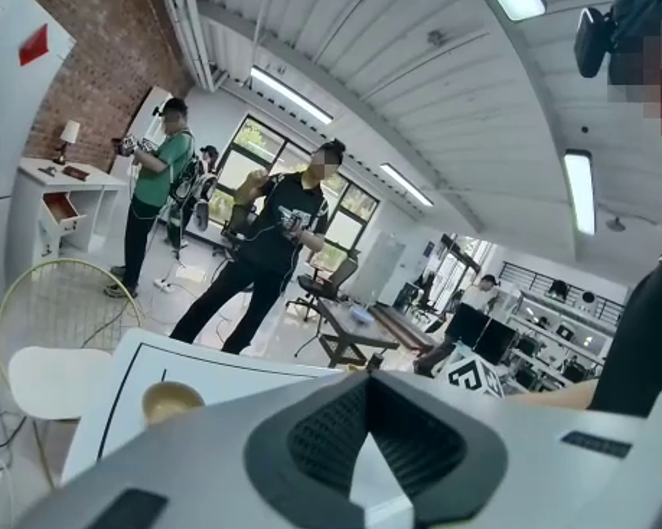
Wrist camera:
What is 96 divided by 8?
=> 96 divided by 8 is 12.
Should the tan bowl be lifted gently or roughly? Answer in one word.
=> Gently
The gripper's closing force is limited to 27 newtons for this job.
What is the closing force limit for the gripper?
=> 27 newtons
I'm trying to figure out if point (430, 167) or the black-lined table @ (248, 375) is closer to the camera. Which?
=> black-lined table @ (248, 375)
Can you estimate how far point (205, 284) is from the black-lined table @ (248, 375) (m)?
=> 2.32
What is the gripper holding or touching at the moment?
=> Nothing that can be seen
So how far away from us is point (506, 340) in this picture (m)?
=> 1.86
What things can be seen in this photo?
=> There are several people, a tan bowl on a white table, a white chair, a desk with a lamp, a cube with a black-and-white pattern, monitors, windows and ceiling lights.
